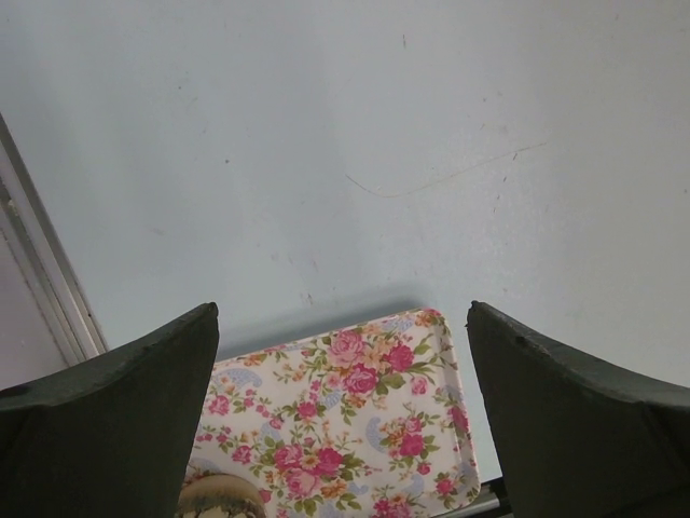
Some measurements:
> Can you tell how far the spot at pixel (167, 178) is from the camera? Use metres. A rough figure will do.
0.32
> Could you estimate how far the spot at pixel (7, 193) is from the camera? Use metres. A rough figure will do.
0.32
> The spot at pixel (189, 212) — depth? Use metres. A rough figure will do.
0.33
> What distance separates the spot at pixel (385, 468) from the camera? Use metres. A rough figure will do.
0.40
